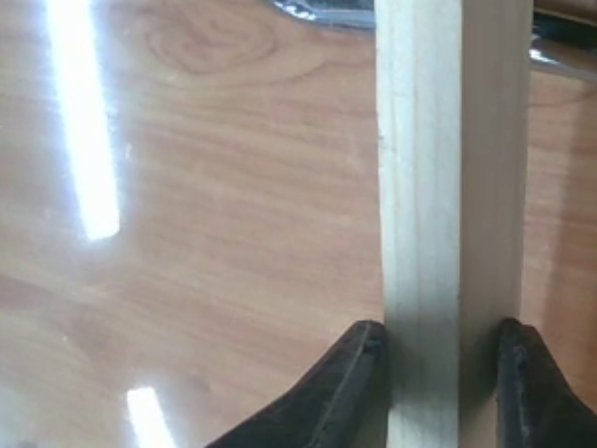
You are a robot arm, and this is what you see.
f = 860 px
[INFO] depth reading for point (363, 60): 19 cm
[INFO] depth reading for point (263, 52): 21 cm
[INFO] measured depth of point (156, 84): 24 cm
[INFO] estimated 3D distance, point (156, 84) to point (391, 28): 13 cm
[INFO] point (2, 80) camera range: 29 cm
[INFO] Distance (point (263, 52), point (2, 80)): 11 cm
